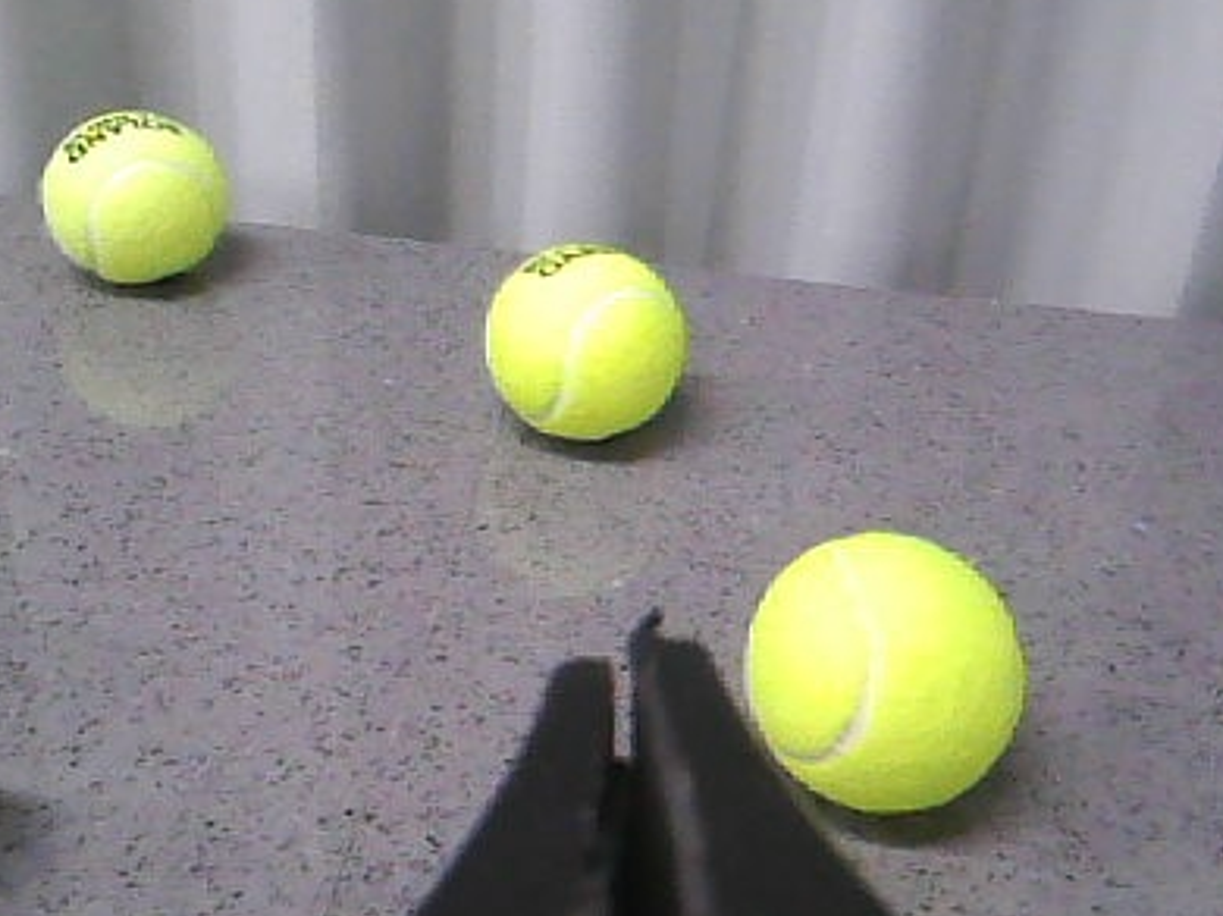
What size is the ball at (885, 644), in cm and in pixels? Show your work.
Physical size ≈ 6.4 cm
Endpoints: (885, 534), (885, 810)
Apparent size = 810 - 534 = 276 px
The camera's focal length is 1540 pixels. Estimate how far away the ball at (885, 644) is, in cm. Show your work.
Distance from the camera = focal length * physical size / apparent size = 1540 * 6.4 / 276 = 35.7 cm
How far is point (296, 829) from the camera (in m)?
0.365
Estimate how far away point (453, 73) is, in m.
0.692
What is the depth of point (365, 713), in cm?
40.2
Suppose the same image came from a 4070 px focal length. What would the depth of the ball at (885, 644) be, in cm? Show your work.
Distance from the camera = focal length * physical size / apparent size = 4070 * 6.4 / 276 = 94.4 cm
